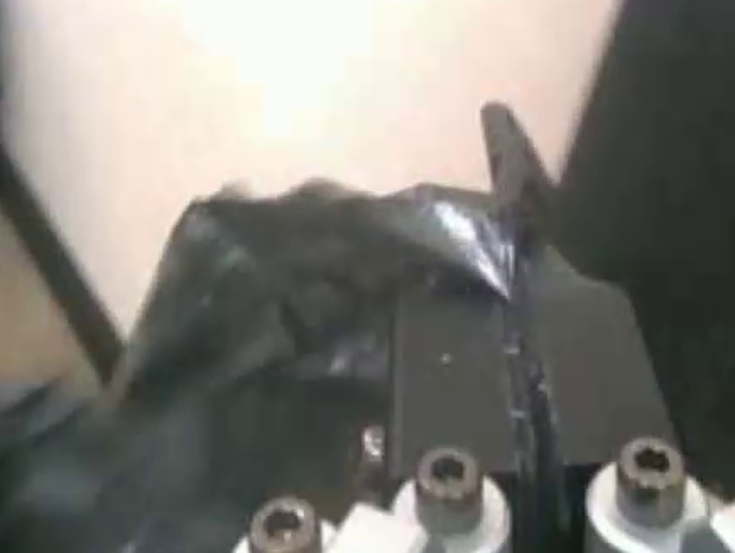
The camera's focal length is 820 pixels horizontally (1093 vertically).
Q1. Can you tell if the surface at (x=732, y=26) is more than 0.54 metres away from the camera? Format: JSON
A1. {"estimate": false}

